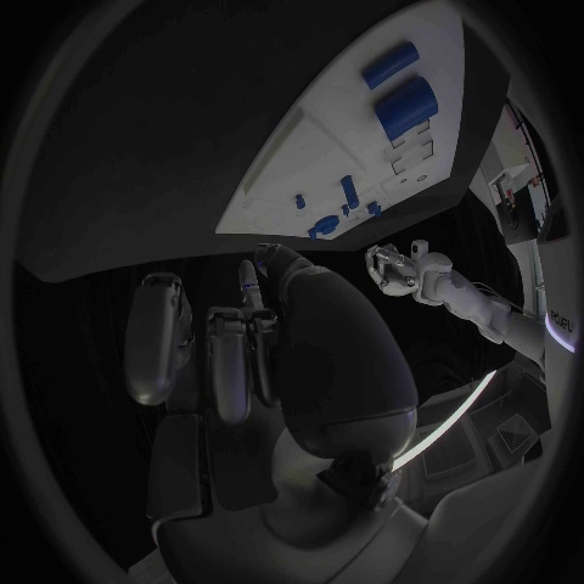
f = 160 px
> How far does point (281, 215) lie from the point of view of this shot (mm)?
287 mm
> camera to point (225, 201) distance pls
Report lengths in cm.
20.6 cm
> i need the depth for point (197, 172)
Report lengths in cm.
14.3 cm
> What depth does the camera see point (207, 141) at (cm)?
11.6 cm
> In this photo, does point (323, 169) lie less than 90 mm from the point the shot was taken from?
nope
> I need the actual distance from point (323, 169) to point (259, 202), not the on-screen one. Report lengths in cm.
10.0 cm
